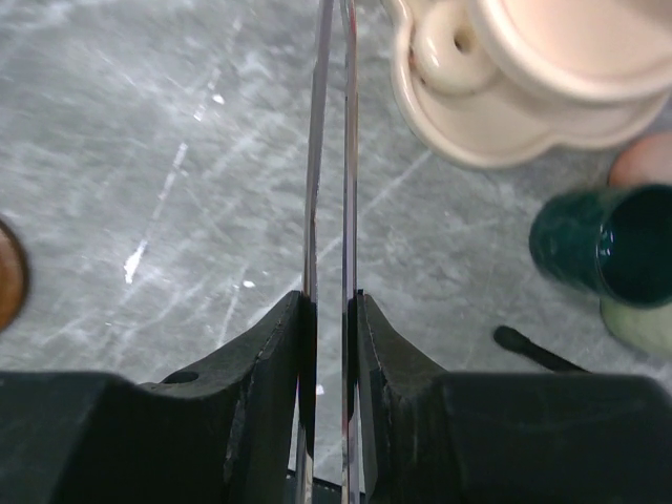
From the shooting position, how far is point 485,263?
355 mm

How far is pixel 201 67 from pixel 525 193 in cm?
28.1

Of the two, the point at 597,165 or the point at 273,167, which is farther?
the point at 597,165

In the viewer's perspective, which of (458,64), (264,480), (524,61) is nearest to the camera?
(264,480)

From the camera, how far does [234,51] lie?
0.31m

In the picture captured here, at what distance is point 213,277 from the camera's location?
1.056ft

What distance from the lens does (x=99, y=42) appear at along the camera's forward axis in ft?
0.96

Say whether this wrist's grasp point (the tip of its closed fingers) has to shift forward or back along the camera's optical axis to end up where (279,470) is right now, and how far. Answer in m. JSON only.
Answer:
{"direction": "back", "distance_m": 0.044}

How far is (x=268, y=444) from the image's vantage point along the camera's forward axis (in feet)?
0.29

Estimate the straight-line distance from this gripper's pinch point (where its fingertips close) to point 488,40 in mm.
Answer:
153

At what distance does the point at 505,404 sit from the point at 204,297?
31.6cm

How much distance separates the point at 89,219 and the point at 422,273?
262 mm

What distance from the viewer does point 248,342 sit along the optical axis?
0.10 meters

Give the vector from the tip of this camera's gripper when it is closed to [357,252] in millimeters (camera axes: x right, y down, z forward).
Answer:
(17, -16, 189)

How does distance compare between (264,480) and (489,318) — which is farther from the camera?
(489,318)

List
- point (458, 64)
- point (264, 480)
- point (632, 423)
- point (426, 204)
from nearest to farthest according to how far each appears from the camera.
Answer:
point (632, 423), point (264, 480), point (458, 64), point (426, 204)

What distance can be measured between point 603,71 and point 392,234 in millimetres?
180

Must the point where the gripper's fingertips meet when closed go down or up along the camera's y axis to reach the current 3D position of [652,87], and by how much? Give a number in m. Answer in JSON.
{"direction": "up", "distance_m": 0.099}

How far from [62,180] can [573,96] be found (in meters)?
0.33

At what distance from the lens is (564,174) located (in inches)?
14.11

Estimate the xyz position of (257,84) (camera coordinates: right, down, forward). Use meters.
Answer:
(-0.065, -0.125, 0.312)

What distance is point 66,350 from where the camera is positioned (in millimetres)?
311

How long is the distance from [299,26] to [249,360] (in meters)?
0.30

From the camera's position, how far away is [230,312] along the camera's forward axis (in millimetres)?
327

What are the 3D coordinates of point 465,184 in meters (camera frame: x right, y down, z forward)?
(0.102, -0.055, 0.345)

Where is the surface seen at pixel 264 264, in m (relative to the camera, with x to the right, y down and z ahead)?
(-0.063, 0.011, 0.327)
